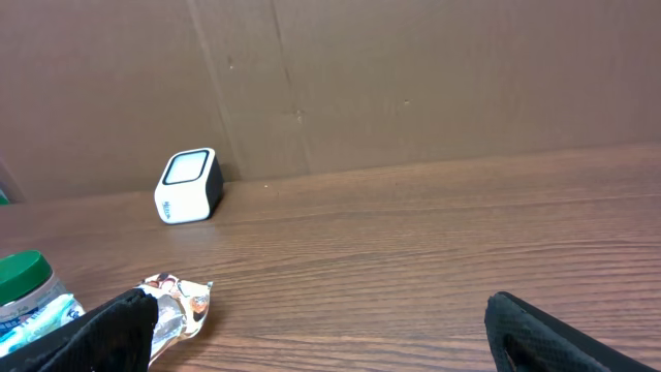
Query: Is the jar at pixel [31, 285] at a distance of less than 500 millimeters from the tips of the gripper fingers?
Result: Yep
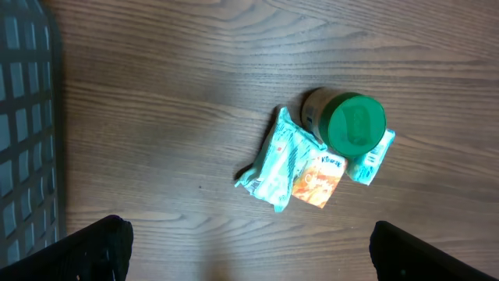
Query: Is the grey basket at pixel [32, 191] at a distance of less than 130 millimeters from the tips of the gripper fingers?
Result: Nope
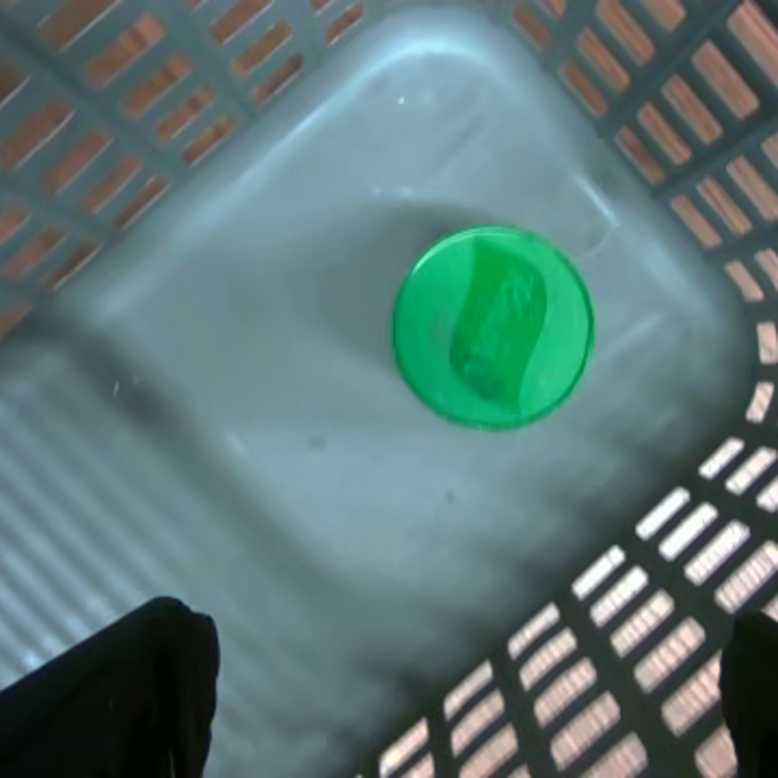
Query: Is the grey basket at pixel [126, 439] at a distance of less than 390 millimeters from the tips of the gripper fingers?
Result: Yep
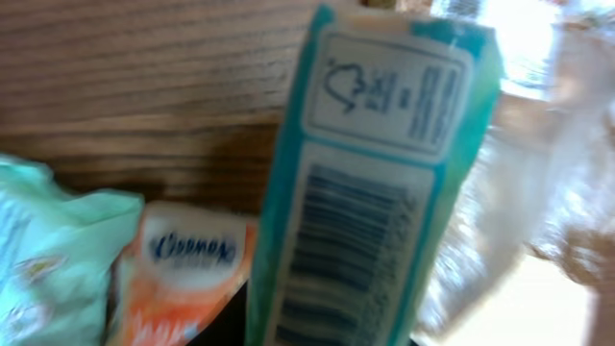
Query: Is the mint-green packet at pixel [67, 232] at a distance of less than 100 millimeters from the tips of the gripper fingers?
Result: Yep
